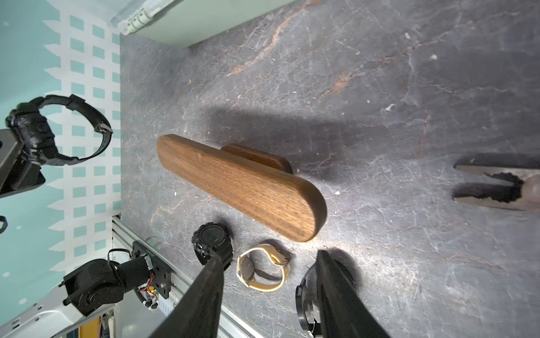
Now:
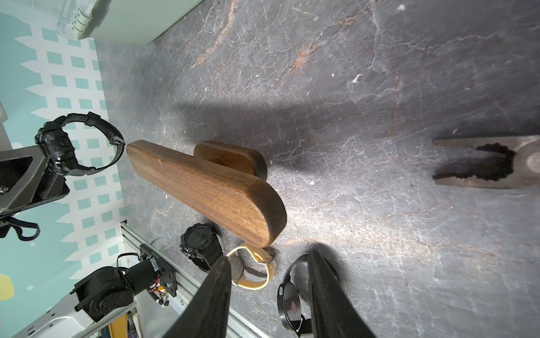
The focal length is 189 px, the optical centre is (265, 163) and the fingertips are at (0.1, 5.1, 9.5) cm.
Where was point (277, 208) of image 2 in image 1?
[322, 207]
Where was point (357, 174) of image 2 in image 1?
[383, 188]
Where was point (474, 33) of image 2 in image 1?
[492, 86]
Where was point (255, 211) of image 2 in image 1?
[305, 206]
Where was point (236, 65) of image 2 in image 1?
[274, 80]
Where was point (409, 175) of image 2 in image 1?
[430, 193]
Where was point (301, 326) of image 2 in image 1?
[314, 328]
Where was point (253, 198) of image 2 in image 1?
[304, 195]
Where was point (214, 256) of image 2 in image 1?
[225, 255]
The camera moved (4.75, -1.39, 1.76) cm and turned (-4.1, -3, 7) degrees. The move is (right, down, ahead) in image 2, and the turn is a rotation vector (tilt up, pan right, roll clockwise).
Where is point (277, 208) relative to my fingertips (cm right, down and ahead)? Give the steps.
Match in image 1: (322, 207)
Lens distortion: small
Without the rotation = (322, 207) rotated by (4.1, 3, -7) degrees = (336, 186)
Shift in x = 336 − 277 = 59 px
Pixels from centre = 336 − 265 = 71 px
Depth = (focal length × move right − pixels from centre × move ahead) / shift = (189 × 4.75 − 71 × 1.76) / 59 = (897.75 − 124.96) / 59 = 772.79 / 59 = 13.1 cm
Right of the camera ≈ 0.8 cm
Down from the camera ≈ 2.9 cm
From the fingertips = (right, down, depth) − fingertips = (0.8, 2.9, 13.1) − (0.1, 5.1, 9.5) = (0.7, -2.2, 3.6) cm
Is that point where the fingertips would close? no
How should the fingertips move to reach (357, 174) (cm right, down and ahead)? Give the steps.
Match in image 1: (383, 188)
Lens distortion: small
Without the rotation = (383, 188) rotated by (4.1, 3, -7) degrees = (398, 159)
Shift in x = 398 − 357 = 41 px
Pixels from centre = 398 − 265 = 133 px
Depth = (focal length × move right − pixels from centre × move ahead) / shift = (189 × 4.75 − 133 × 1.76) / 41 = (897.75 − 234.08) / 41 = 663.67 / 41 = 16.2 cm
Right of the camera = (x − centre x) × depth / focal length = (357 − 265) × 16.2 / 189 = 7.9 cm
Down from the camera = (y − centre y) × depth / focal length = (174 − 163) × 16.2 / 189 = 0.9 cm
From the fingertips = (right, down, depth) − fingertips = (7.9, 0.9, 16.2) − (0.1, 5.1, 9.5) = (7.8, -4.2, 6.7) cm
Is that point where the fingertips would close? no
